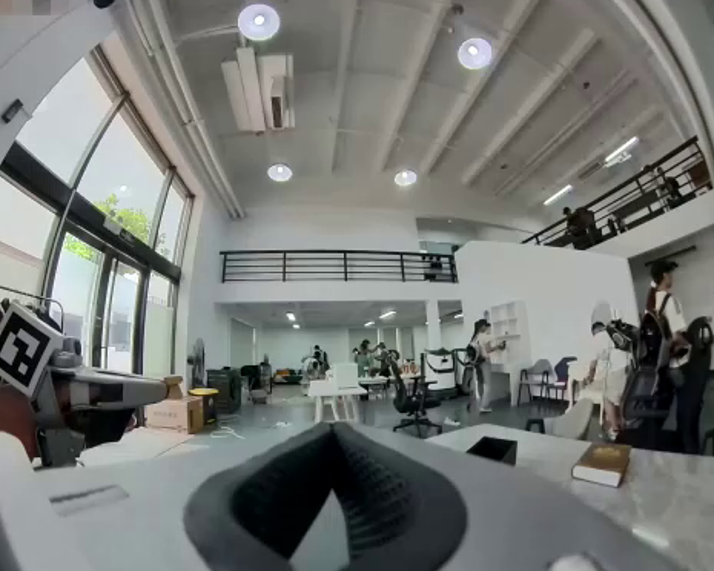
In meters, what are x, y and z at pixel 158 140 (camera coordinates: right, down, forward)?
(-3.107, -2.468, 2.676)

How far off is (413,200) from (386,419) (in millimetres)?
6020

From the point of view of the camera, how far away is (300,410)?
4.222 m

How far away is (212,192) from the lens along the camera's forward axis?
181.94 inches

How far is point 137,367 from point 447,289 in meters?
6.815

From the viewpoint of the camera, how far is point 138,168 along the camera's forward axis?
8.202 feet

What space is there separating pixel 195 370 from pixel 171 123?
14.102 ft

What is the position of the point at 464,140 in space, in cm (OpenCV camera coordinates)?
(299.6, -401.1, 569.6)

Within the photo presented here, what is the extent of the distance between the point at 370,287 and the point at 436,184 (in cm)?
428.4

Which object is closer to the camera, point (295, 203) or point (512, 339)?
point (512, 339)

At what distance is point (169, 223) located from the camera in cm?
359.2

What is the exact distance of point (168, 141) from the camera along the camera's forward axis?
2.762 m

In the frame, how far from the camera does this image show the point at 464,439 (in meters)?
0.921

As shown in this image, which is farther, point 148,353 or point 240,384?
point 240,384

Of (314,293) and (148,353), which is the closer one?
(148,353)

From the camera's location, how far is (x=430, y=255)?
21.333ft

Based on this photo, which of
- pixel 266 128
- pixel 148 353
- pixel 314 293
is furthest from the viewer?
pixel 314 293

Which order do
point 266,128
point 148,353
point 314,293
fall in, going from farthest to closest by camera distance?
1. point 314,293
2. point 266,128
3. point 148,353

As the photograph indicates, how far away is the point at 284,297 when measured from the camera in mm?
5255

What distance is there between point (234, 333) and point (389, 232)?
5.415 meters

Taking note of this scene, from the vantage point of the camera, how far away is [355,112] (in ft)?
15.727

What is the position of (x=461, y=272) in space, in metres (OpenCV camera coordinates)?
(2.811, -0.379, 6.054)

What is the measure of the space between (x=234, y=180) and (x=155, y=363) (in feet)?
17.073
